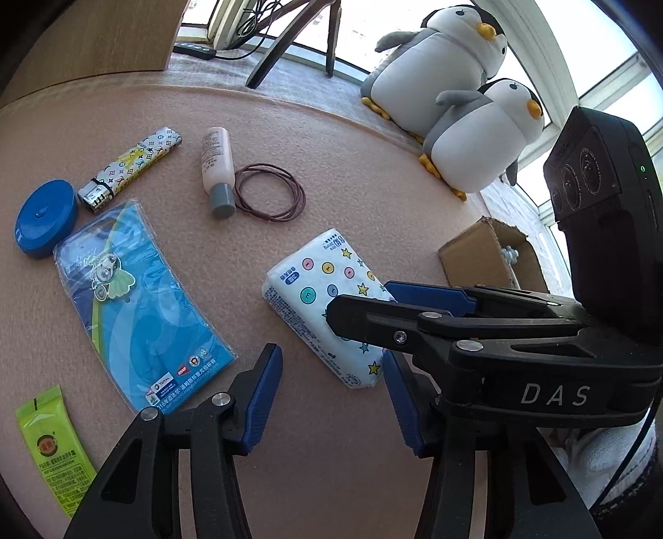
When you look at this photo, can you tell me which of the two, the spot at (x=328, y=79) or the spot at (x=429, y=353), is positioned farther away from the camera that took it? Tell me briefly.
That would be the spot at (x=328, y=79).
When you look at this photo, can you tell me which of the two, the spot at (x=447, y=120) or the spot at (x=202, y=256), is positioned farther away from the camera that took it? Tell me briefly.
That would be the spot at (x=447, y=120).
When you look at this photo, can you tell me which of the two, the spot at (x=448, y=247) or the spot at (x=355, y=281), is positioned farther away from the camera that took it? Tell me briefly.
That would be the spot at (x=448, y=247).
what depth is the spot at (x=287, y=254) at
A rough figure will do. Tell me briefly.
0.15 m, roughly.
Measure the spot at (x=287, y=254) to the spot at (x=355, y=281), straight line. A rough figure will do. Tell me briefly.
Roughly 0.05 m in a straight line.
